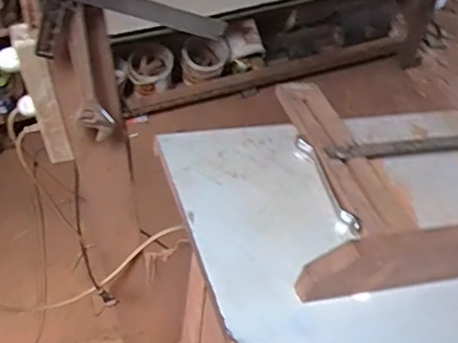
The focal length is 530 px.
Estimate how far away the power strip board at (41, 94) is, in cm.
83.7
